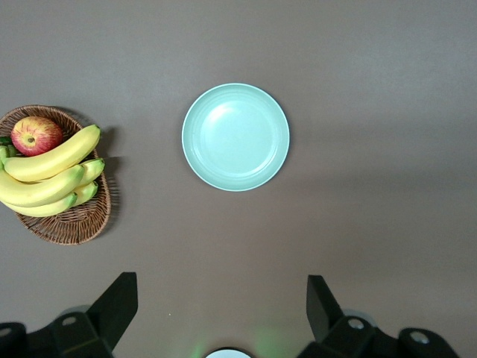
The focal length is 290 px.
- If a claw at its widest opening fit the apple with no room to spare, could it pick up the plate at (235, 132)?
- no
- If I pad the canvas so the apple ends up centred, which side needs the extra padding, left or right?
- left
